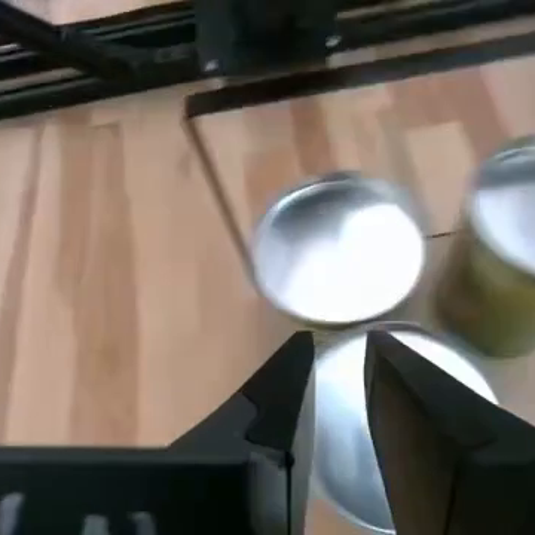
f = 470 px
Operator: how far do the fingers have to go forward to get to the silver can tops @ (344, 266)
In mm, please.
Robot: 76 millimetres
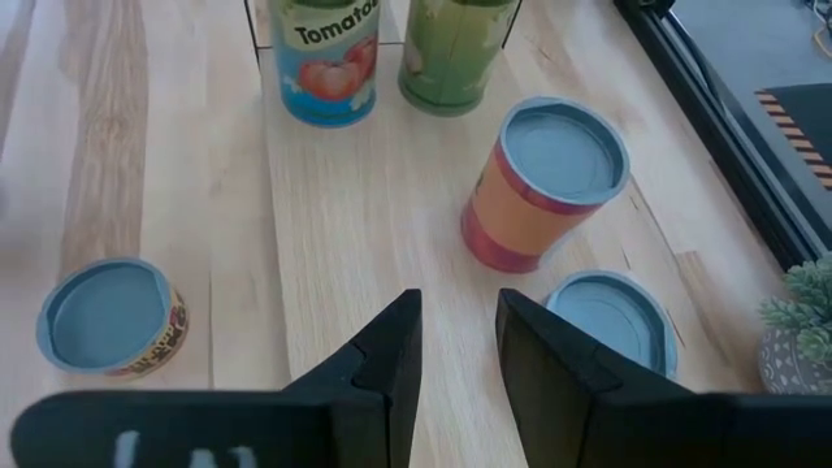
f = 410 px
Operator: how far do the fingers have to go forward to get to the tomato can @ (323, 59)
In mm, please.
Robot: 165 millimetres
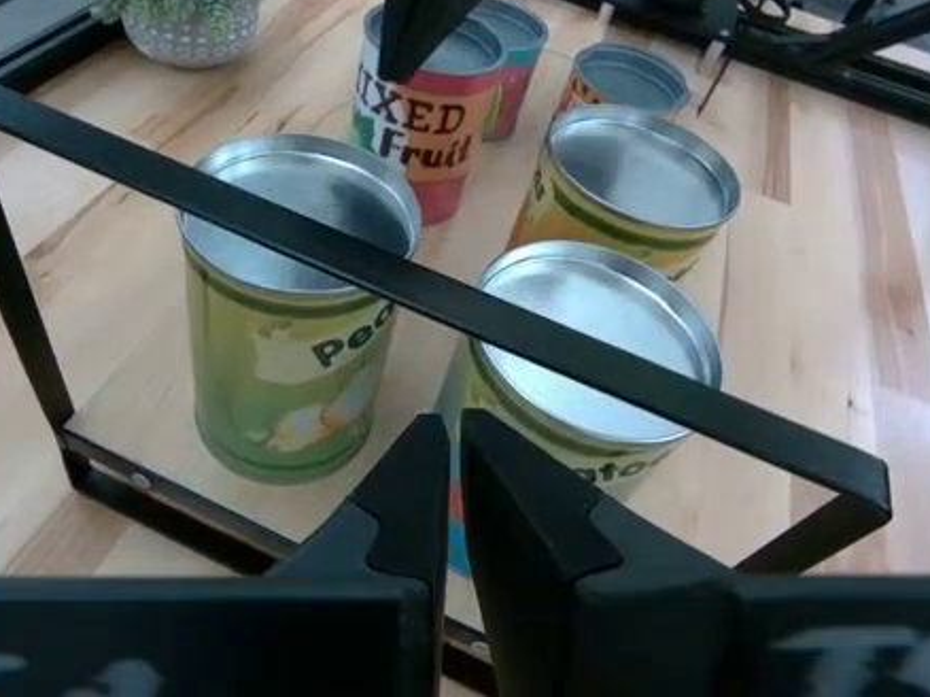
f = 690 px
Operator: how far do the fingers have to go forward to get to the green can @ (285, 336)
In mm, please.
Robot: 76 millimetres
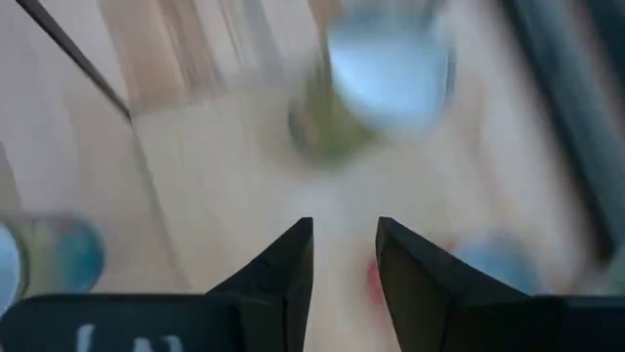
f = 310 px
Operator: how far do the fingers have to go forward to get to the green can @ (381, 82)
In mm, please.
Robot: 54 millimetres
